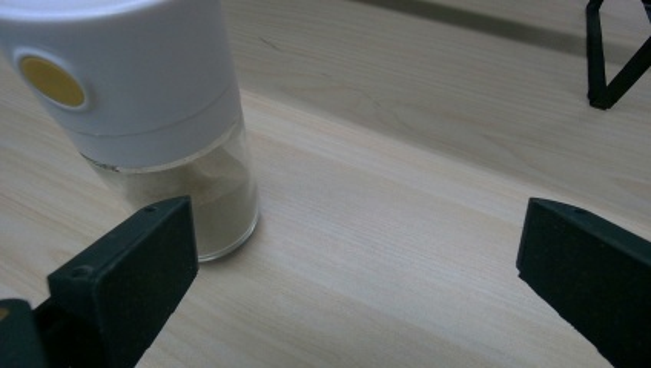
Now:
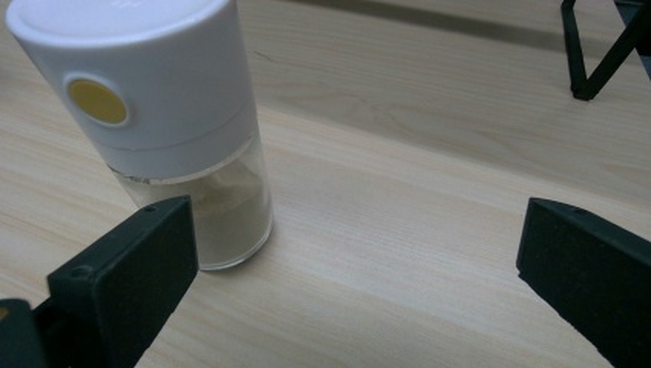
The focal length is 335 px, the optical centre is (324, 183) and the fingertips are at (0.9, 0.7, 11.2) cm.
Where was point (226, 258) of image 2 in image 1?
[205, 251]
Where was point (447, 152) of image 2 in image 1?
[449, 155]
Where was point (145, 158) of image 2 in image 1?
[113, 145]
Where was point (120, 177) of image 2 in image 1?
[93, 162]
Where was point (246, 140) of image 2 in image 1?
[224, 131]
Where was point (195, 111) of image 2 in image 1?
[163, 99]
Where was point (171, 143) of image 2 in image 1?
[139, 131]
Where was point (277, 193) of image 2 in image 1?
[266, 187]
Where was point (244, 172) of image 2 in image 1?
[228, 163]
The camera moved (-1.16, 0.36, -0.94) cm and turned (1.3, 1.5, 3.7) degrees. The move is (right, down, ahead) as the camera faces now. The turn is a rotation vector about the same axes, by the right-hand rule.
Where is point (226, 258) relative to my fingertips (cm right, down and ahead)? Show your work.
In image 1: (205, 251)
Lens distortion: small
Corrected for the turn = (205, 251) rotated by (-1.3, -1.5, -3.7) degrees = (199, 268)
Disparity in x = 199 − 226 = -27 px
Pixels from centre = 199 − 324 = -125 px
Depth = (focal length × move right − pixels from centre × move ahead) / disparity = (335 × (-1.16) − (-125) × (-0.94)) / (-27) = (-388.6 − 117.5) / (-27) = -506.1 / (-27) = 18.7 cm
Right of the camera = (x − centre x) × depth / focal length = (226 − 324) × 18.7 / 335 = -5.5 cm
Down from the camera = (y − centre y) × depth / focal length = (258 − 183) × 18.7 / 335 = 4.2 cm
From the fingertips = (right, down, depth) − fingertips = (-5.5, 4.2, 18.7) − (0.9, 0.7, 11.2) = (-6.4, 3.5, 7.5) cm
Between the fingers? no
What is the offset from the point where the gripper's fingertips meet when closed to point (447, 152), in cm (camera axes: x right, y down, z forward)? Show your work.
In image 1: (449, 155)
Lens distortion: small
Corrected for the turn = (449, 155) rotated by (-1.3, -1.5, -3.7) degrees = (437, 155)
Disparity in x = 437 − 447 = -10 px
Pixels from centre = 437 − 324 = 113 px
Depth = (focal length × move right − pixels from centre × move ahead) / disparity = (335 × (-1.16) − 113 × (-0.94)) / (-10) = (-388.6 − (-106.22)) / (-10) = -282.38 / (-10) = 28.2 cm
Right of the camera = (x − centre x) × depth / focal length = (447 − 324) × 28.2 / 335 = 10.4 cm
Down from the camera = (y − centre y) × depth / focal length = (152 − 183) × 28.2 / 335 = -2.6 cm
From the fingertips = (right, down, depth) − fingertips = (10.4, -2.6, 28.2) − (0.9, 0.7, 11.2) = (9.5, -3.3, 17.0) cm
Between the fingers? no
